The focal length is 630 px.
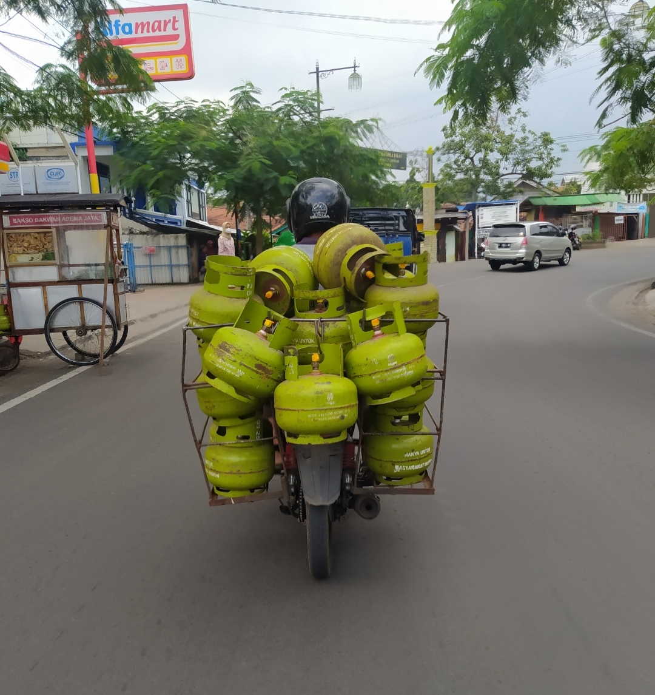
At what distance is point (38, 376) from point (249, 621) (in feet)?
20.6

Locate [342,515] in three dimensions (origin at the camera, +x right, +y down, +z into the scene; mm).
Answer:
(77, 838, 3166)

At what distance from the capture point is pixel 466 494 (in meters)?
4.05

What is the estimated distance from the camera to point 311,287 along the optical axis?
3404 millimetres

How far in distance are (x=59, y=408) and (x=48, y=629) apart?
13.1 ft

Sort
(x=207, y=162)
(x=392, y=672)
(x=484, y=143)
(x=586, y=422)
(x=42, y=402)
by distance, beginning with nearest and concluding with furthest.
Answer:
(x=392, y=672), (x=586, y=422), (x=42, y=402), (x=207, y=162), (x=484, y=143)

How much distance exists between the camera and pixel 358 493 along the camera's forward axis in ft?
10.1

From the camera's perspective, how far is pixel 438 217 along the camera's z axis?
38375 mm

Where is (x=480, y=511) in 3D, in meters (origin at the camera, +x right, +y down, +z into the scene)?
(0.92, 0.98, 3.80)

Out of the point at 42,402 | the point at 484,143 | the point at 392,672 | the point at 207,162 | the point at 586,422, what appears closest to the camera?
the point at 392,672

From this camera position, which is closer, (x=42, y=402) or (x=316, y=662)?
(x=316, y=662)

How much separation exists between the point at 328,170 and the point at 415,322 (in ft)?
49.7

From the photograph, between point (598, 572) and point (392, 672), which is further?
point (598, 572)

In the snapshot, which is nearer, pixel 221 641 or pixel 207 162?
pixel 221 641

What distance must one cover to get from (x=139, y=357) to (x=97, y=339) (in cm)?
62

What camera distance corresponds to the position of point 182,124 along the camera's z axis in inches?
613

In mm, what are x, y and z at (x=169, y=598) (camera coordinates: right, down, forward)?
(-730, 1160, 2930)

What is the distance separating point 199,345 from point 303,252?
812 mm

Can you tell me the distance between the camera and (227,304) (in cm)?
299

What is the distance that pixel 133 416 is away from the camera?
19.6ft

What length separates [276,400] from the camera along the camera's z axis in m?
2.62

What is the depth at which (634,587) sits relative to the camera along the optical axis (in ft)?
9.64

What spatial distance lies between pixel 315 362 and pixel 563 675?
1.53 meters
